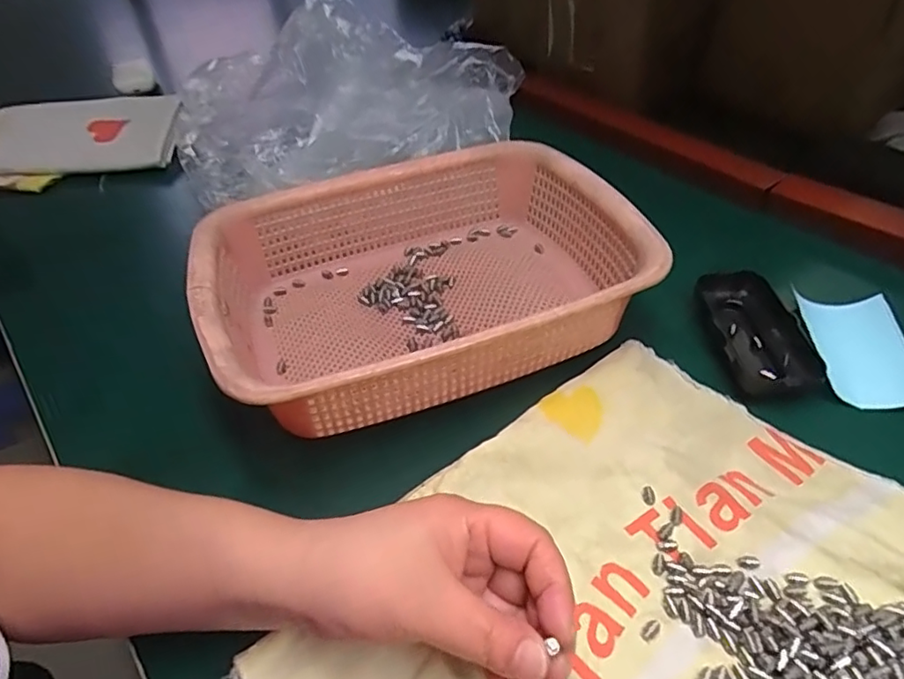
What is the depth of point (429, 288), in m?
0.377
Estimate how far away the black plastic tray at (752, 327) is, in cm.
40.1
